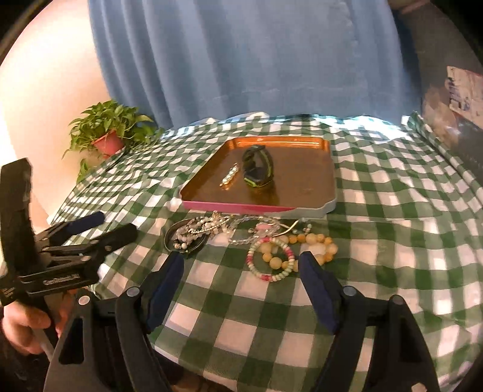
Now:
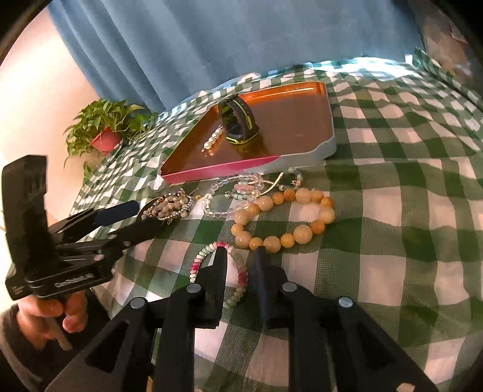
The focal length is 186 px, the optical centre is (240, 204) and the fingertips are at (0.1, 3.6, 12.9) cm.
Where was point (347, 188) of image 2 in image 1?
[341, 237]
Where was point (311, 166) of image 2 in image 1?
[317, 219]
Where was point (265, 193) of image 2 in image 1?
[282, 234]
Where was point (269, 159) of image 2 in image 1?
[286, 208]
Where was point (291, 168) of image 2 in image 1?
[304, 218]
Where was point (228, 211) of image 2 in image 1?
[251, 244]
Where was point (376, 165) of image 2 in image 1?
[363, 223]
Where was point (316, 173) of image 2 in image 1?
[320, 223]
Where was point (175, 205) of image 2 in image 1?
[201, 231]
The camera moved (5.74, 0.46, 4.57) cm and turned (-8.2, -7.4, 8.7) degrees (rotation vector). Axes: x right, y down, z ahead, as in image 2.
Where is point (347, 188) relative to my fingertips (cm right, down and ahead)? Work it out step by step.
Same point in image 1: (341, 237)
Lens distortion: too large to triangulate
Depth ≈ 12.8 cm
Right of the camera ≈ 8.4 cm
Down from the camera ≈ -1.3 cm
From the fingertips = (right, down, depth) - fingertips = (8.4, -1.3, 12.8) - (0.1, 3.6, 12.9) = (8.3, -4.9, -0.1) cm
Between the fingers? no
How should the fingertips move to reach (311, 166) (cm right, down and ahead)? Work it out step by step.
Same point in image 1: (317, 219)
Lens distortion: small
With the camera's turn undone = (317, 219) rotated by (8.2, 7.4, -8.7) degrees = (347, 178)
Disparity in x = 347 - 311 = 36 px
Pixels from centre = 347 - 240 = 107 px
Depth = (focal length * move right - pixels from centre * move ahead) / disparity = (186 * 5.74 - 107 * 4.57) / 36 = (1067.64 - 488.99) / 36 = 578.65 / 36 = 16.1 cm
Right of the camera ≈ 6.6 cm
Down from the camera ≈ -3.5 cm
From the fingertips = (right, down, depth) - fingertips = (6.6, -3.5, 16.1) - (0.1, 3.6, 12.9) = (6.5, -7.1, 3.2) cm
Between the fingers? no
